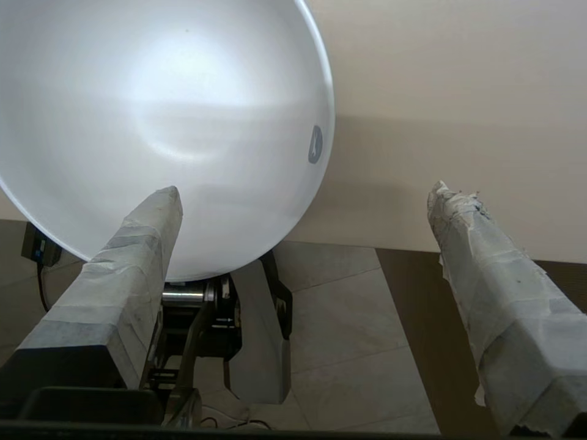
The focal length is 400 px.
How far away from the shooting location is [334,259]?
1257mm

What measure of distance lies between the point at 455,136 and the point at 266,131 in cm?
8.5

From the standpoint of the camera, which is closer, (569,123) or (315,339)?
(569,123)

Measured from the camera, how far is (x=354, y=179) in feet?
0.619

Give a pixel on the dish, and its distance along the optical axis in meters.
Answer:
(128,91), 0.160 meters

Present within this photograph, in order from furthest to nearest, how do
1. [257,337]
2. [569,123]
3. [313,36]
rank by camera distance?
1. [257,337]
2. [569,123]
3. [313,36]

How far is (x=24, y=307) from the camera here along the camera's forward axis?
1.424 m

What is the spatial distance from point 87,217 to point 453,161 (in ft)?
0.520

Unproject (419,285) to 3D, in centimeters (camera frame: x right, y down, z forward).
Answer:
(19.9, 10.3, 63.4)

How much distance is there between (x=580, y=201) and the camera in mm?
194

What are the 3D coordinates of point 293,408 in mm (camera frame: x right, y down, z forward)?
(0, 768, 1606)

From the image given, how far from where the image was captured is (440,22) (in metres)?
0.162

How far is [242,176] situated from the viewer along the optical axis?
6.58 inches

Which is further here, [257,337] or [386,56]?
[257,337]

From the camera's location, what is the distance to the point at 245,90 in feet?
0.537

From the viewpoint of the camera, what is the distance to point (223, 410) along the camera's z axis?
5.217 feet

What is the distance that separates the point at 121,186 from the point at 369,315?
1282mm

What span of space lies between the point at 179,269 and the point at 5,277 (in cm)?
155.4
